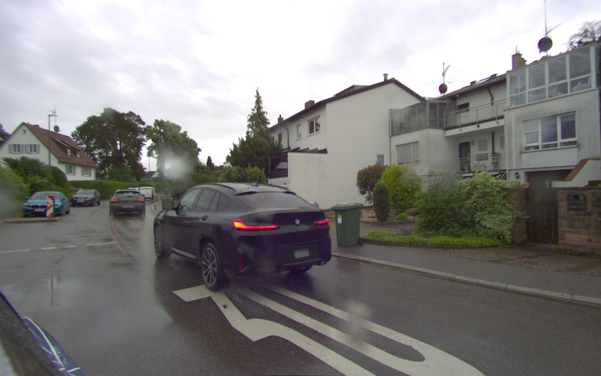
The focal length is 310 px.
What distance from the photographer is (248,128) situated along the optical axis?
1087 inches

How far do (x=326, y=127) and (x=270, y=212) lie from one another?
1910cm

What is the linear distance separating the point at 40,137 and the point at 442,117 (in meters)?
51.9

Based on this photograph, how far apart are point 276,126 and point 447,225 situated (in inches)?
855

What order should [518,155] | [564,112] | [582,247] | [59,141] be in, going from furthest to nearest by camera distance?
[59,141]
[518,155]
[564,112]
[582,247]

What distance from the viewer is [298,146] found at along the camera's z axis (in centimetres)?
2619

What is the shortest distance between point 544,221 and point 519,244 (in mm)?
797

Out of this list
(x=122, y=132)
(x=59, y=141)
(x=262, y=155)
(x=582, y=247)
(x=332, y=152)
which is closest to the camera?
(x=582, y=247)

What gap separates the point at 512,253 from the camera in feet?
26.1

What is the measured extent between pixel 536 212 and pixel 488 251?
1.65 metres

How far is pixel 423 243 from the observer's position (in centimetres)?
756

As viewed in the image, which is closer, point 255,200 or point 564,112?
point 255,200

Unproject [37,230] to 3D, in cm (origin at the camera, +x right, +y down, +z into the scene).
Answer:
(-1067, 174, 1290)

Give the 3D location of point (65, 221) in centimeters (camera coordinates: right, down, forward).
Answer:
(-1217, 174, 1648)

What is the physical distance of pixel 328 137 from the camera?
2220cm

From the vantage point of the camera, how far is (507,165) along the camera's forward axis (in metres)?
19.8

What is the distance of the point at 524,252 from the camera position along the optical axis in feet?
26.1

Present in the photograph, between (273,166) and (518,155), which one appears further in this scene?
(273,166)

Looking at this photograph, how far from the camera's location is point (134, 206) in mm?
17754

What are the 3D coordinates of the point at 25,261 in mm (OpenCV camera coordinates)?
(-6003, 1605, 6937)

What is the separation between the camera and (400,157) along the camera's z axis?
24097mm

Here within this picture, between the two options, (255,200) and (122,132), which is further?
(122,132)

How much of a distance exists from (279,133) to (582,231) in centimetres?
2503
